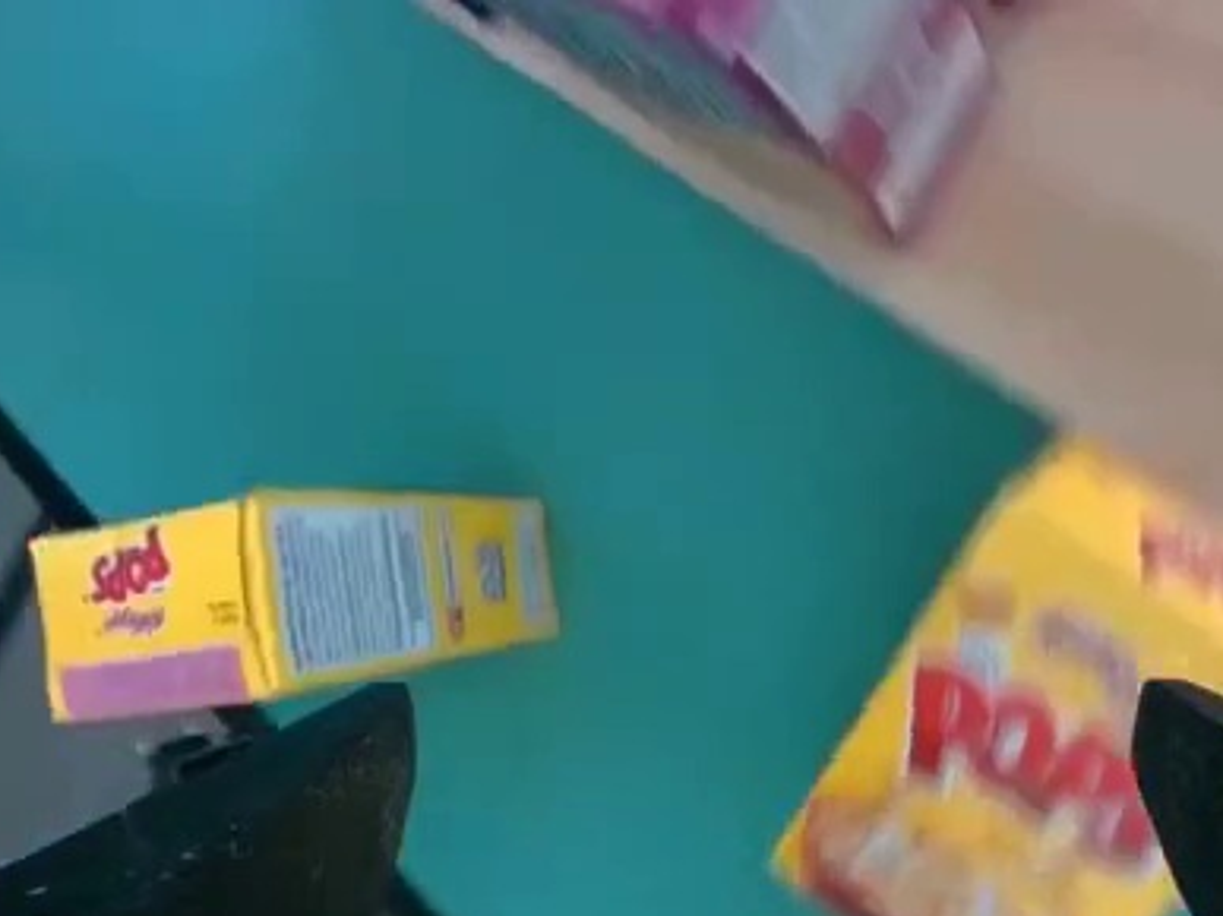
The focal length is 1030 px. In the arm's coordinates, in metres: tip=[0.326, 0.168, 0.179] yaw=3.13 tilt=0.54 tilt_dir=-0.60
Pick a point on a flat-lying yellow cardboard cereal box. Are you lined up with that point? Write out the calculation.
Flat-lying yellow cardboard cereal box: at (1069, 759)
Spot straight below the gripper: (1005, 633)
Error right in the image ≈ 0.012 m
Error up in the image ≈ -0.025 m
Image right, in the arm's axes = (cos(yaw), sin(yaw)) = (cos(3.13), sin(3.13)) = (-1.000, 0.012)
Image up, in the arm's axes = (-sin(yaw), cos(yaw)) = (-0.012, -1.000)
Move = error right × image right + error up × image up = 0.012 × (-1.000, 0.012) + (-0.025) × (-0.012, -1.000) = (-0.012, 0.025) m
New position = tip + move = (0.326, 0.168) + (-0.012, 0.025) = (0.314, 0.193) m
Distance to move = √((-0.012)² + 0.025²) = 0.028 m
Lined up (within 0.02 m)? 0.028 ≥ 0.02, so no
